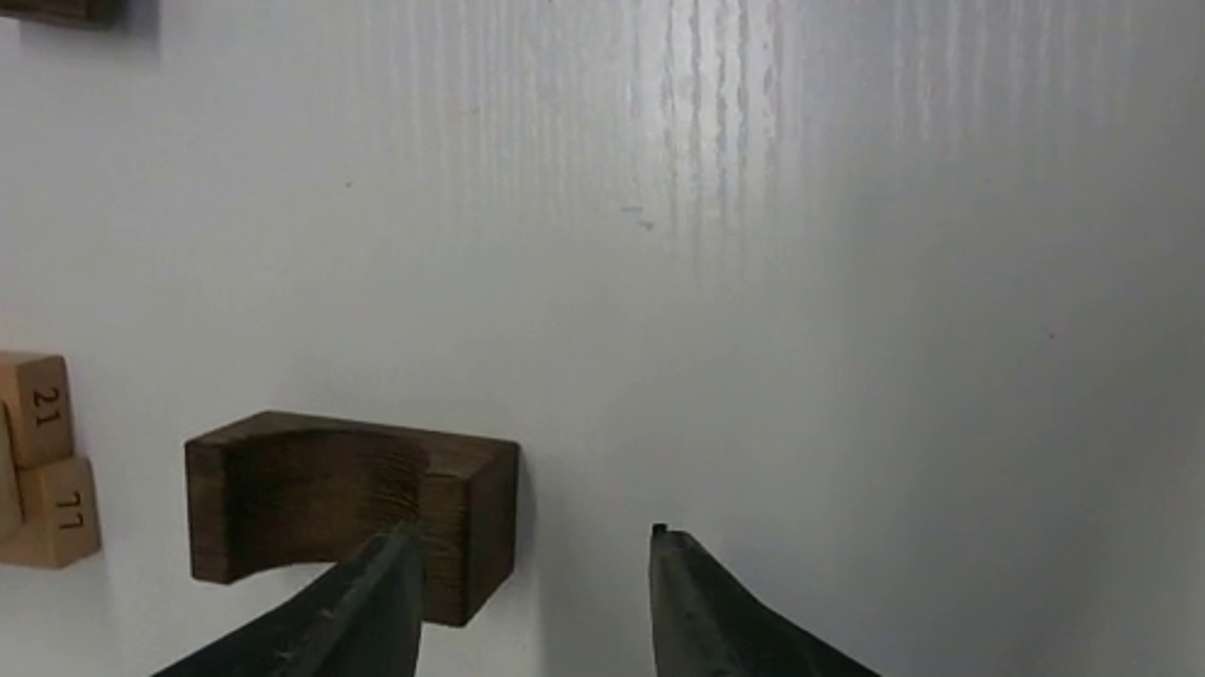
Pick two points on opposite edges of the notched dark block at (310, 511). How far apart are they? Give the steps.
Physical size ≈ 6.5 cm
Endpoints: (189, 495), (515, 538)
Size in pixels = √((515 − 189)² + (538 − 495)²) = 329 px
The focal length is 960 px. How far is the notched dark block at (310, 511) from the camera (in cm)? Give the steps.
Distance from the camera = focal length × physical size ÷ size in pixels = 960 × 6.5 ÷ 329 = 19.0 cm
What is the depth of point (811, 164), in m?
0.170
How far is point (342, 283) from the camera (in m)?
0.200
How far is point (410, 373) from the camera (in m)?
0.200
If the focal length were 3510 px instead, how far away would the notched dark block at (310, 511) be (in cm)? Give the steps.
Distance from the camera = focal length × physical size ÷ size in pixels = 3510 × 6.5 ÷ 329 = 69.3 cm
